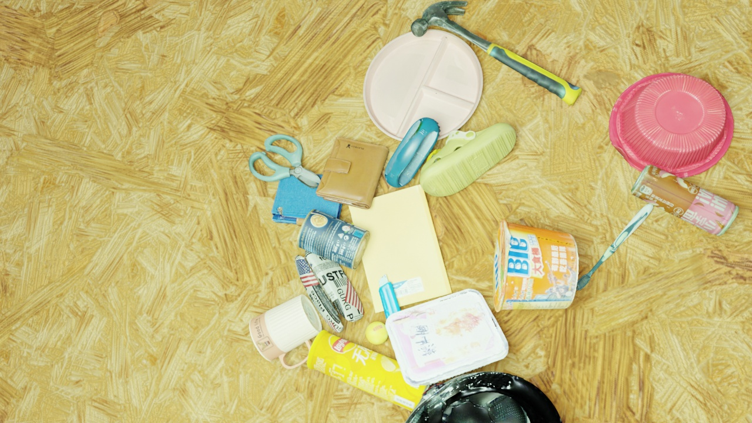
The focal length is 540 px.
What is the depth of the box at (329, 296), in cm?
98.8
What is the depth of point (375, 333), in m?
0.934
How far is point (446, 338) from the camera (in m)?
0.858
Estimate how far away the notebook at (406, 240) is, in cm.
98.1
